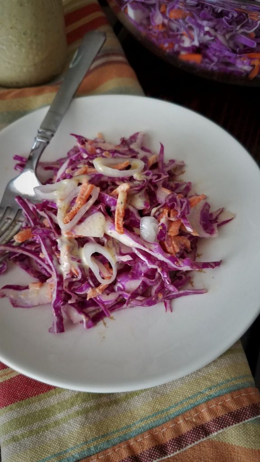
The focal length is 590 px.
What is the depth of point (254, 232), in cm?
39.0
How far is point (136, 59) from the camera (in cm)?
54.4
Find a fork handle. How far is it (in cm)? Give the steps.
Pixel: (65, 94)
Edge pixels: (28, 168), (97, 32)
Apparent span = √((97 − 28)² + (168 − 32)²) = 153 px
Actual span ≈ 11.8 cm
Distance from the camera = focal length × actual span ÷ apparent span = 590 × 11.8 ÷ 153 = 45.5 cm
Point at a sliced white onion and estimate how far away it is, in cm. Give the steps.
Pixel: (115, 172)
Edge pixels: (94, 166), (143, 168)
Apparent span = √((143 − 94)² + (168 − 166)²) = 49 px
Actual span ≈ 3.3 cm
Distance from the camera = focal length × actual span ÷ apparent span = 590 × 3.3 ÷ 49 = 39.7 cm
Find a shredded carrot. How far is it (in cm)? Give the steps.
Pixel: (121, 206)
Edge pixels: (118, 233), (123, 183)
Apparent span = √((123 − 118)² + (233 − 183)²) = 50 px
Actual span ≈ 3.2 cm
Distance from the camera = focal length × actual span ÷ apparent span = 590 × 3.2 ÷ 50 = 37.8 cm
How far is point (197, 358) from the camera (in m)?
0.35
